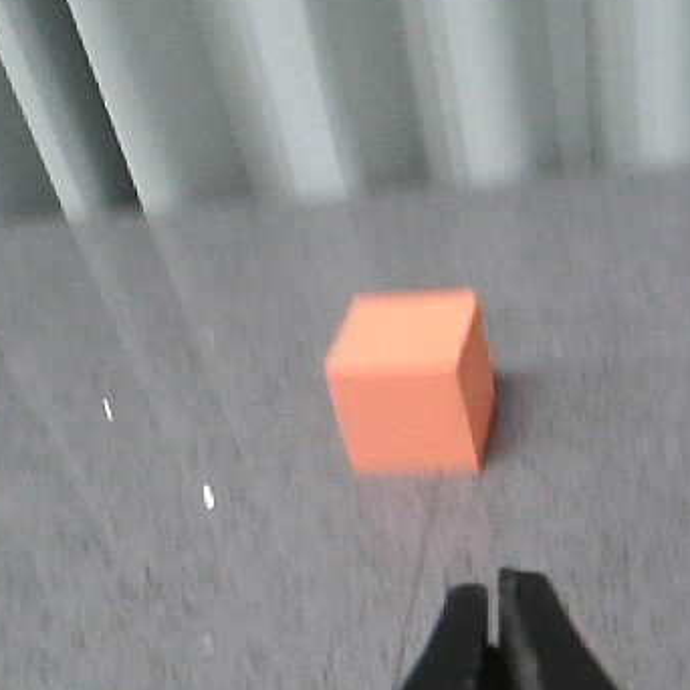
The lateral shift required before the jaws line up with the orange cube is 0.036 meters to the left.
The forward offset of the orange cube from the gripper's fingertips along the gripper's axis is 0.304 meters.
